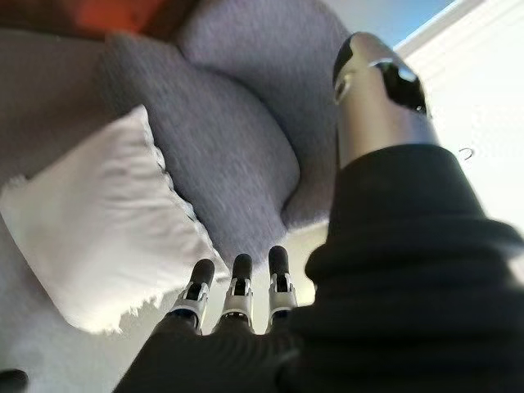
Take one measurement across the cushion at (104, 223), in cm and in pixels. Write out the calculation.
Actual size: about 34.9 cm
Edge pixels: (68, 152), (145, 303)
Size in the image = sqrt((145 - 68)^2 + (303 - 152)^2) = 169 px
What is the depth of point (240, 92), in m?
0.85
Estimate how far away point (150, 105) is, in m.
0.54
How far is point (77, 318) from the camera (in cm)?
52.9
